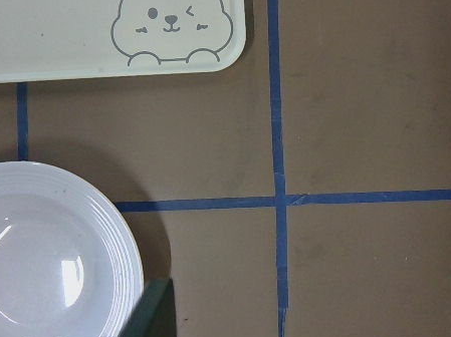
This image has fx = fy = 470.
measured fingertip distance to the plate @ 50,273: 37.6 centimeters.
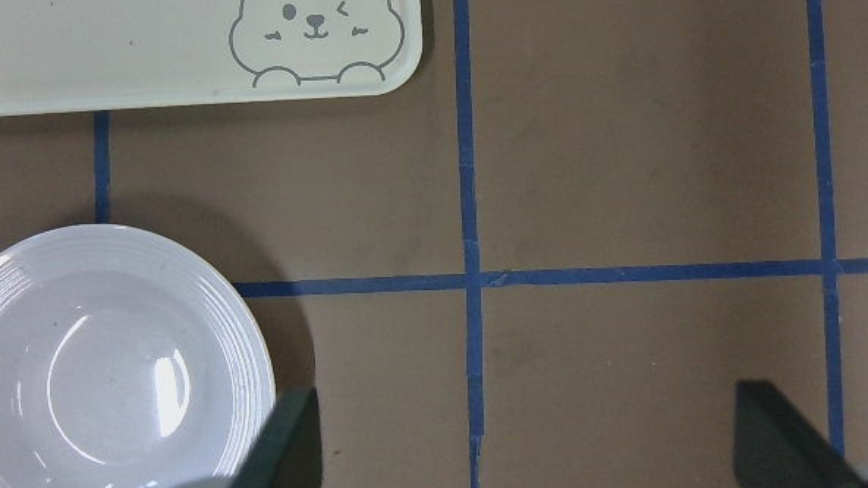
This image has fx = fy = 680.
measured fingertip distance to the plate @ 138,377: 38.2 centimeters.
